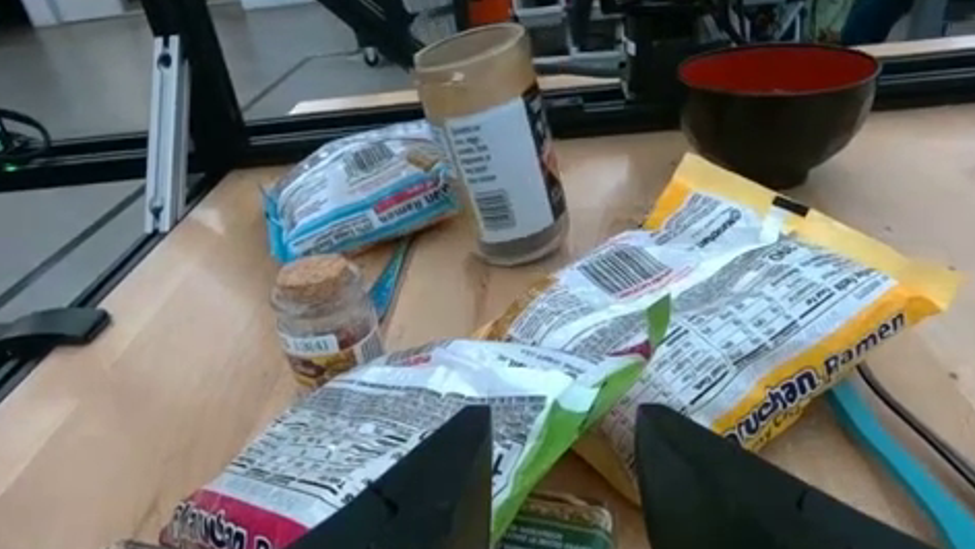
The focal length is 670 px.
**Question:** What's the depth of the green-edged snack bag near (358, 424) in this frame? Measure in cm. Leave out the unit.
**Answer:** 19.0

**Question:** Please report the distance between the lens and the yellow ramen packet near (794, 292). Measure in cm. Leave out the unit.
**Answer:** 23.1

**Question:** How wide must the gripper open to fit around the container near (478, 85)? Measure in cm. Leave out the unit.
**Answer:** 5.1

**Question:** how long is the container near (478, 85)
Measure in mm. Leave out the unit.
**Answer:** 119

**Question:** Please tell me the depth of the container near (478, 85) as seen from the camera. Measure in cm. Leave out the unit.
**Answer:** 31.0

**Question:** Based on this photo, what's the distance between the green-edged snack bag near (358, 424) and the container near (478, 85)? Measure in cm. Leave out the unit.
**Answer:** 18.5

